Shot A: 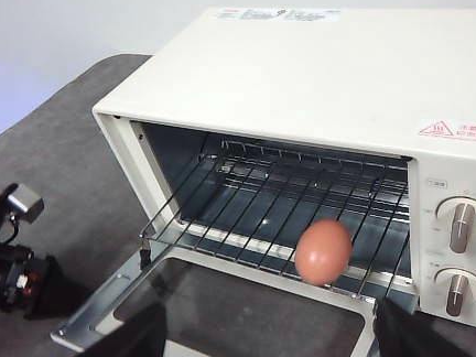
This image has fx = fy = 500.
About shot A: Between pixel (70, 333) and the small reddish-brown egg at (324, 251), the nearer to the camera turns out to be the small reddish-brown egg at (324, 251).
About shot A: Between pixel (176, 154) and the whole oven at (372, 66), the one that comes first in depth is the whole oven at (372, 66).
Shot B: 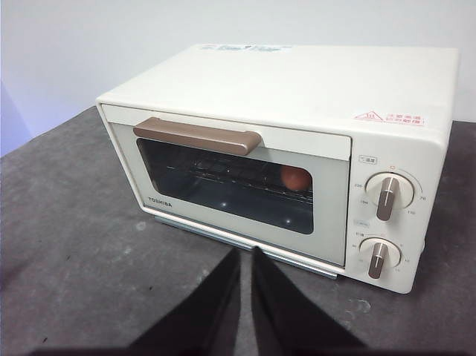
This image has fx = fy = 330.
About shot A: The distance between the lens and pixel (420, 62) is 389 mm.
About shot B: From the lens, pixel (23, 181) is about 652 mm away.
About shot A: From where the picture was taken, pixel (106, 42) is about 998 mm away.
